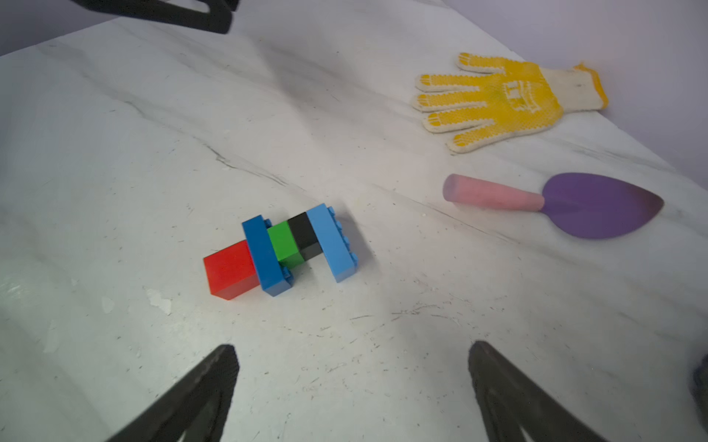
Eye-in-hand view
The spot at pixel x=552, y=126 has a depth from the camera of 31.1 centimetres.
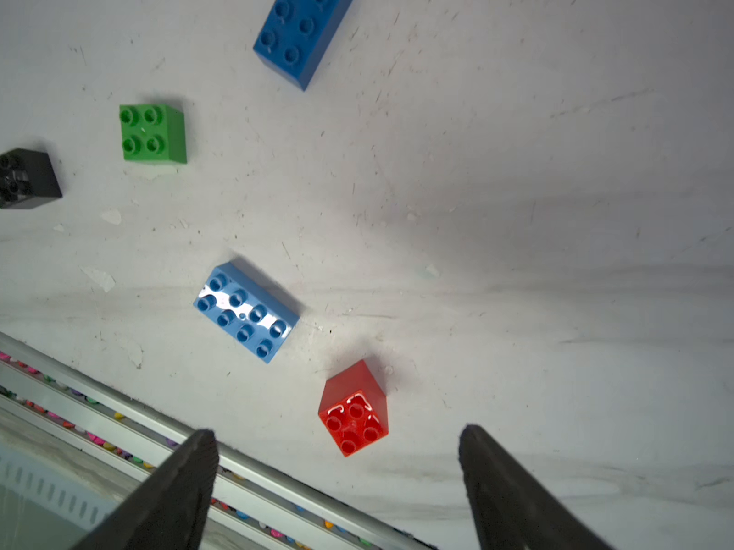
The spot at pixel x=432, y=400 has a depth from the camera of 22.9 centimetres.
